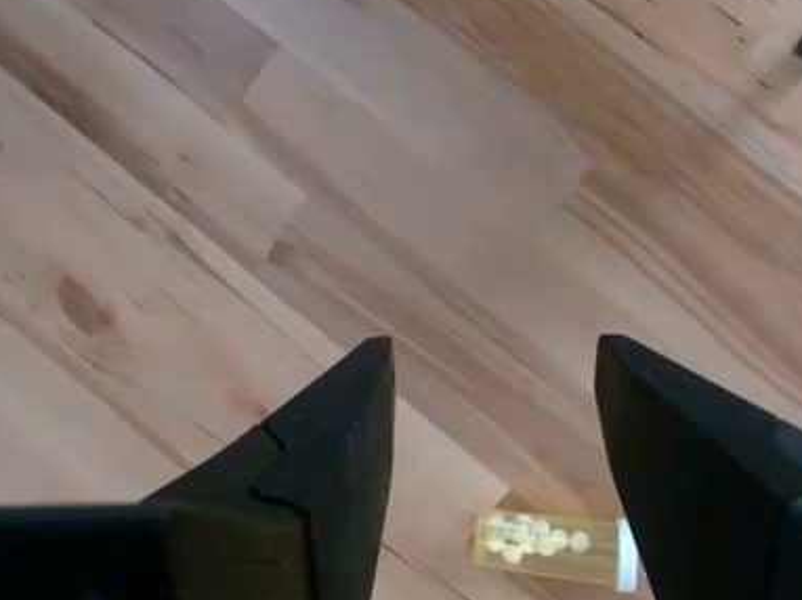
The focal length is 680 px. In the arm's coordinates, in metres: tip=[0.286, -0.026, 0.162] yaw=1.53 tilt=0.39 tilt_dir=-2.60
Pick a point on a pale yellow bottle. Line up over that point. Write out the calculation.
Pale yellow bottle: pixel (565, 548)
Going straight down, the gripper lands at: (562, 279)
Gap right in the image ≈ 0.003 m
Gap up in the image ≈ -0.112 m
Image right, in the arm's axes = (cos(yaw), sin(yaw)) = (cos(1.53), sin(1.53)) = (0.041, 0.999)
Image up, in the arm's axes = (-sin(yaw), cos(yaw)) = (-0.999, 0.041)
Move = gap right × image right + gap up × image up = 0.003 × (0.041, 0.999) + (-0.112) × (-0.999, 0.041) = (0.112, -0.002) m
New position = tip + move = (0.286, -0.026) + (0.112, -0.002) = (0.398, -0.028) m
Length of the move = √(0.112² + (-0.002)²) = 0.112 m
Lined up before the move (within 0.02 m)? 0.112 ≥ 0.02, so no
